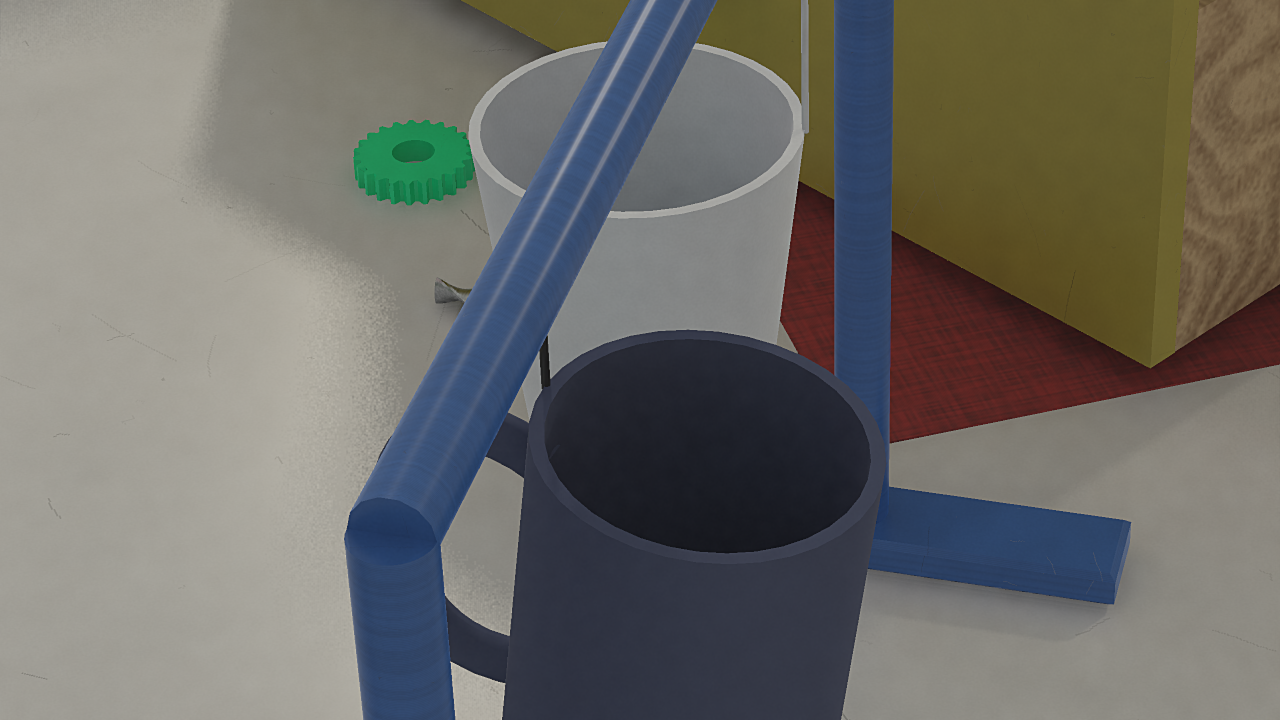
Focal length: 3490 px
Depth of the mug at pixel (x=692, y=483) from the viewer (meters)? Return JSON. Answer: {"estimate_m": 0.726}
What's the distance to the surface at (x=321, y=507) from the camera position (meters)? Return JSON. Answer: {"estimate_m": 1.090}
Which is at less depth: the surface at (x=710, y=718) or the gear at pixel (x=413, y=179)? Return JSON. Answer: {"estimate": "surface at (x=710, y=718)"}
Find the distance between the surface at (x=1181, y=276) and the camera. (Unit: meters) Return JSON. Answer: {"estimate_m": 1.106}
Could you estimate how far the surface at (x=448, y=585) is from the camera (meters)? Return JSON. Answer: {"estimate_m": 1.057}
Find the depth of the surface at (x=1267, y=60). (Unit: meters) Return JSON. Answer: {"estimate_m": 1.088}
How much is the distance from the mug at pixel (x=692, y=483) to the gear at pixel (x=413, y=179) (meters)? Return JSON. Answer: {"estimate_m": 0.515}
